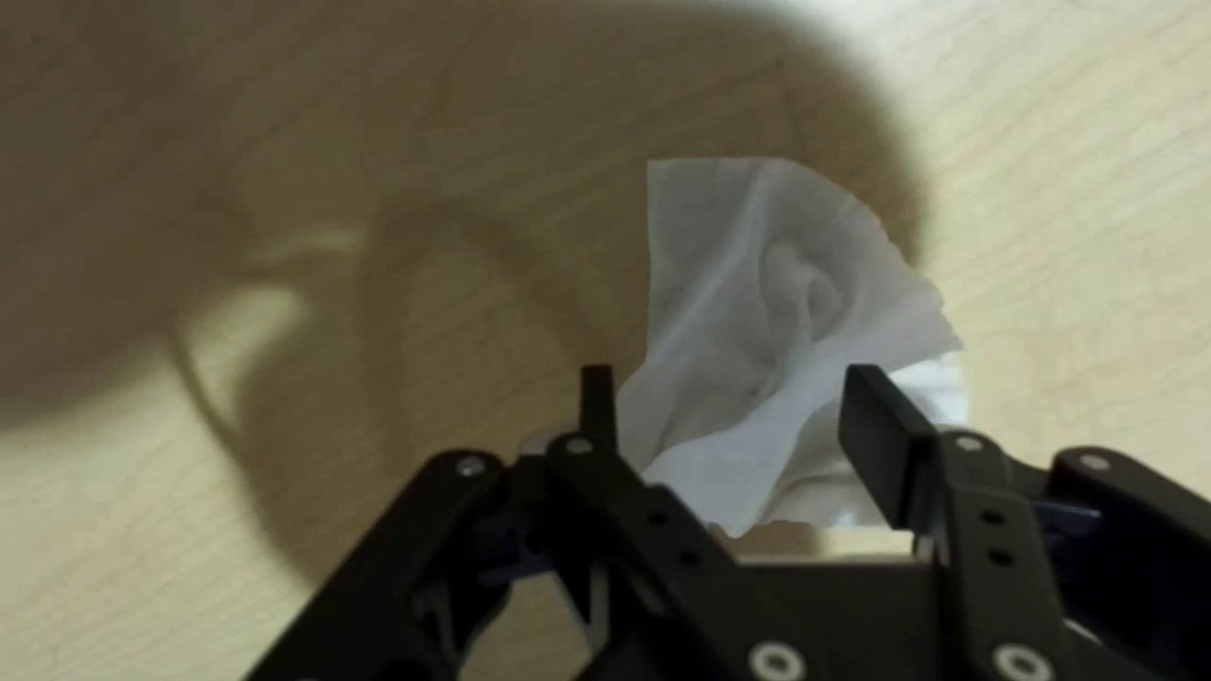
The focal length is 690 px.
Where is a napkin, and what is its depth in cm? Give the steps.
Pixel: (738, 312)
Edge pixels: (789, 161), (795, 522)
Apparent size = √((795 − 789)² + (522 − 161)²) = 361 px
Actual size ≈ 10.4 cm
Distance from the camera = focal length × actual size ÷ apparent size = 690 × 10.4 ÷ 361 = 19.9 cm
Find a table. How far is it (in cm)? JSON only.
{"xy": [1079, 408], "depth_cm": 20.6}
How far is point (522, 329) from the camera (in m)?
0.21
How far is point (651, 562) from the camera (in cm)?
8.7
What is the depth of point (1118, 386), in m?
0.20
